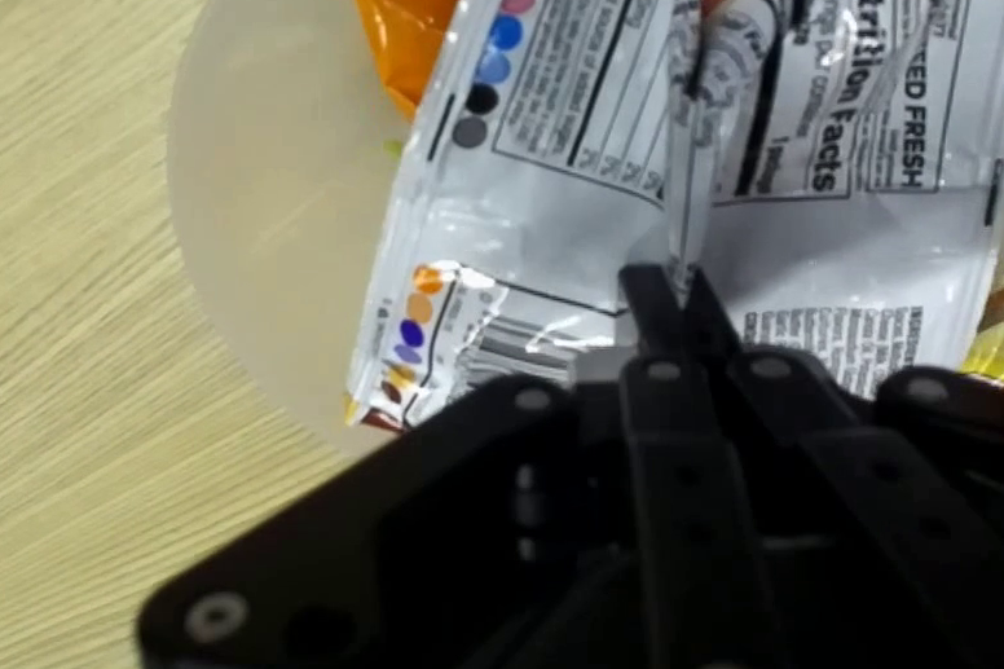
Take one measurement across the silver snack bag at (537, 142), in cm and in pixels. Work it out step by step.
Physical size ≈ 4.7 cm
Endpoints: (418, 113), (682, 178)
Size in pixels = √((682 − 418)² + (178 − 113)²) = 272 px
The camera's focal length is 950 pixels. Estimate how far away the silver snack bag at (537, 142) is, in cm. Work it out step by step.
Distance from the camera = focal length × physical size / size in pixels = 950 × 4.7 / 272 = 16.4 cm
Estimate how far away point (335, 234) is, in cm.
29.2
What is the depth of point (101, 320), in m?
0.359
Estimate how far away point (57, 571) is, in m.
0.439
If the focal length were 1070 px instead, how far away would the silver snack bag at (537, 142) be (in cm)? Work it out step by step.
Distance from the camera = focal length × physical size / size in pixels = 1070 × 4.7 / 272 = 18.5 cm
